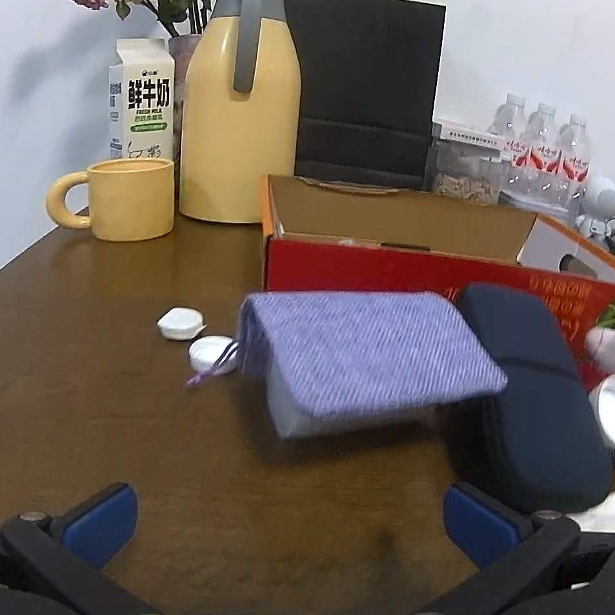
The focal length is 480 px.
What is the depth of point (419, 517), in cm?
20.2
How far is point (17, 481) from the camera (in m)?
0.194
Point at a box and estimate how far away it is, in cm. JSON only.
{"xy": [463, 241], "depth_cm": 51.5}
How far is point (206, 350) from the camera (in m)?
0.281
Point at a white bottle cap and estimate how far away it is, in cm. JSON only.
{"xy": [181, 325], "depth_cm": 30.5}
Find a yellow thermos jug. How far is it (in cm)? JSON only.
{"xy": [245, 71], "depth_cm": 42.7}
